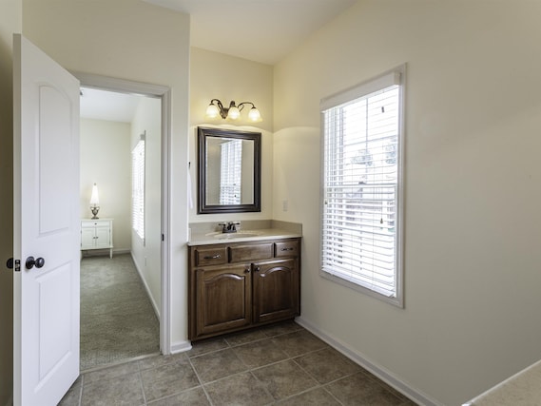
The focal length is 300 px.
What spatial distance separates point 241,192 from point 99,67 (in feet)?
5.60

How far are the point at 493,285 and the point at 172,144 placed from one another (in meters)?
2.32

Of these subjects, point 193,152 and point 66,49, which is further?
point 193,152

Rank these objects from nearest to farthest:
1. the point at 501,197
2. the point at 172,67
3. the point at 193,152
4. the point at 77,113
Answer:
1. the point at 501,197
2. the point at 77,113
3. the point at 172,67
4. the point at 193,152

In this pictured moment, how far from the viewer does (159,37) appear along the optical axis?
7.83 feet

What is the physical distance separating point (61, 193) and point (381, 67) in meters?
2.32

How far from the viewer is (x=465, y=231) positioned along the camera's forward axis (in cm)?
172

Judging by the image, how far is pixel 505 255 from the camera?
61.1 inches

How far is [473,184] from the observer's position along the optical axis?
5.49 feet

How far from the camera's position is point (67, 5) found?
81.4 inches

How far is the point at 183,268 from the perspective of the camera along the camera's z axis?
253cm

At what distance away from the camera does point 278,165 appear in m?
3.38

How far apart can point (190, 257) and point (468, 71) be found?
2.28 metres

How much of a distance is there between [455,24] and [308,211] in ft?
5.76

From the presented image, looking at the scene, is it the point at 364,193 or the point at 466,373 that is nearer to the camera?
the point at 466,373

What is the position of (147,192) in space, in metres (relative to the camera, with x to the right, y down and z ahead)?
(-1.63, -0.14, 3.90)

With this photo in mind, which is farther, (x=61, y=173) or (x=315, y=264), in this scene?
(x=315, y=264)

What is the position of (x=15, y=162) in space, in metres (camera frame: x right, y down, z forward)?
(-1.30, -0.21, 1.48)

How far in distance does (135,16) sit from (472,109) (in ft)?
7.94

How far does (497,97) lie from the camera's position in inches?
61.7

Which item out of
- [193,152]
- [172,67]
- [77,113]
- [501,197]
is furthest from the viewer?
[193,152]

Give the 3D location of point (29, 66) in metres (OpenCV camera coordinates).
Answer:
(-1.28, -0.73, 1.55)

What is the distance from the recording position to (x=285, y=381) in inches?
82.8
